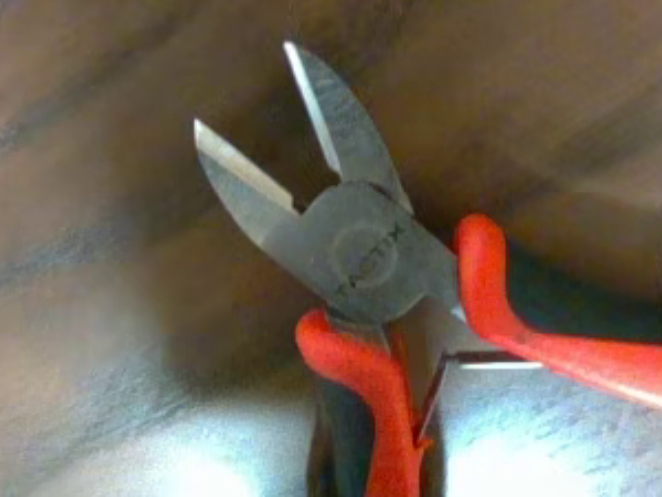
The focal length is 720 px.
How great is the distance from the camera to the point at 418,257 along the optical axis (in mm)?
81

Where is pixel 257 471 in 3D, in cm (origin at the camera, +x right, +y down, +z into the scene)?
(-1.0, 3.0, 9.4)

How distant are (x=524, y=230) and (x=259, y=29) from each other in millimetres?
36

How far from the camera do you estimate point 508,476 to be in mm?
92

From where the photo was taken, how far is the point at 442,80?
0.252 feet

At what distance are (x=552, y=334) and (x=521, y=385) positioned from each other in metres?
0.011

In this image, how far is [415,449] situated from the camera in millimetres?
87

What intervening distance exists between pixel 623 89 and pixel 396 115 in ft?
0.080

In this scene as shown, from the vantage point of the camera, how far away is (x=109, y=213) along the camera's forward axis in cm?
8.4

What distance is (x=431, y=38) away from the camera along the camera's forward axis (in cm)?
7.6

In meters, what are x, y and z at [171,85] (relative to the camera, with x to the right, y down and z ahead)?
(-0.017, -0.017, 0.079)

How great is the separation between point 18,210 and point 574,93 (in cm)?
6.4

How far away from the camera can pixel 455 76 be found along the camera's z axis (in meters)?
0.077

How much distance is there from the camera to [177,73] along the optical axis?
0.079m

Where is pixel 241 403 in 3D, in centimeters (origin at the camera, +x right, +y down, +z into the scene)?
(-1.1, 2.0, 9.1)

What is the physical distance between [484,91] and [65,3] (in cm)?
4.5

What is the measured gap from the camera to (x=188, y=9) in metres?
0.077

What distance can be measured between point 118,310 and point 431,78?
0.046 m
